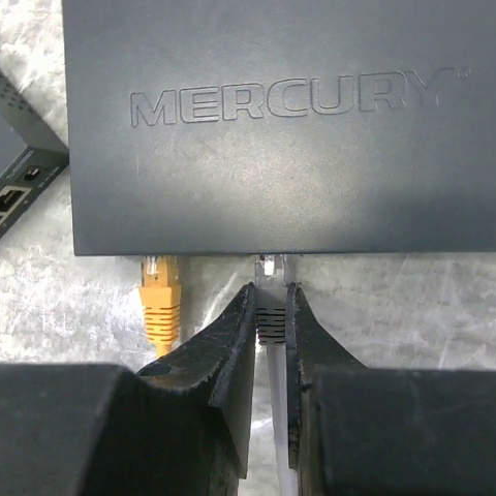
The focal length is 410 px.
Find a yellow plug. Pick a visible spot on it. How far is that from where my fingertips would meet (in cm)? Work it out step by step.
Where the fingertips would meet: at (271, 296), depth ≈ 14.9 cm
Yellow plug: at (160, 283), depth ≈ 14.8 cm
Ahead = object depth - fingertip depth = 14.8 - 14.9 = -0.1 cm
Right of the fingertips ≈ -4.0 cm
Down from the fingertips ≈ -0.5 cm
Straight-line distance = sqrt(ahead^2 + right^2 + down^2) = sqrt((-0.1)^2 + (-4.0)^2 + (-0.5)^2) = 4.0 cm
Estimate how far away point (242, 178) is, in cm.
13.0
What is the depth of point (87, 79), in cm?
13.5
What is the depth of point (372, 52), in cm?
12.2
